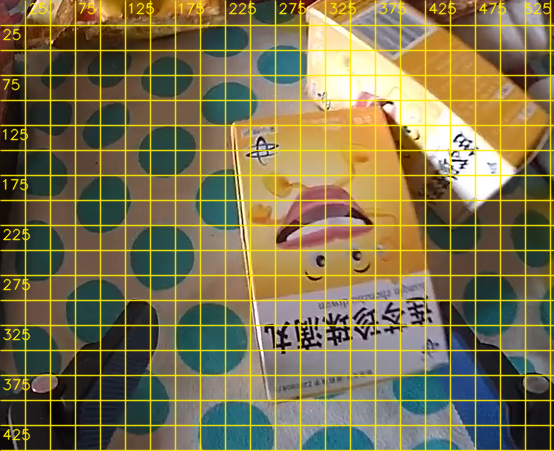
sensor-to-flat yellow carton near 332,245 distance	10.4cm
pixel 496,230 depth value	13.6cm
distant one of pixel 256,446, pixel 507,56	Pixel 507,56
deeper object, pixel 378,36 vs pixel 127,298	Pixel 127,298
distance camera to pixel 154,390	12.2cm
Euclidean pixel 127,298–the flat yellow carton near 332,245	8.1cm
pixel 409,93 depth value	10.9cm
